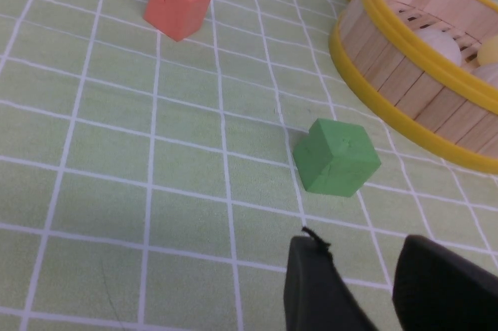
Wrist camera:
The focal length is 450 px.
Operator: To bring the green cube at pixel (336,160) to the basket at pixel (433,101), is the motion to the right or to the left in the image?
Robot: Right
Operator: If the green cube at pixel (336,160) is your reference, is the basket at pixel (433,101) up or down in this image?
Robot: Up
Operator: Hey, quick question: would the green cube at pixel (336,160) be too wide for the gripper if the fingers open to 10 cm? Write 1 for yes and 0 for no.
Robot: 0
